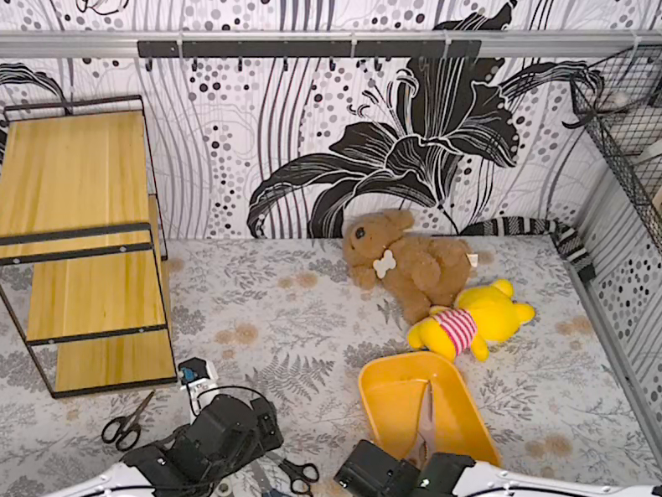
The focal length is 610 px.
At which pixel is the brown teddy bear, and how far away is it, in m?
(422, 275), 1.034 m
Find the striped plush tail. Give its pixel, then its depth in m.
(494, 225), 1.238 m
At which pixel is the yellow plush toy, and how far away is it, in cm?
(477, 319), 103.0 cm
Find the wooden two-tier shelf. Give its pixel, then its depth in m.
(82, 271), 0.957 m
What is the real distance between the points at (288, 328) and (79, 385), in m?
0.376
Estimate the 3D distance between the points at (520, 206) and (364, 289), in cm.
37.0
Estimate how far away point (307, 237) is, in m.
1.263
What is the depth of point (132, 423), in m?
0.984
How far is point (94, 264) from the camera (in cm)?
96.6
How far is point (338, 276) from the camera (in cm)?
118.4
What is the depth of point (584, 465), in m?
0.925
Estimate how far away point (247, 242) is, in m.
1.249
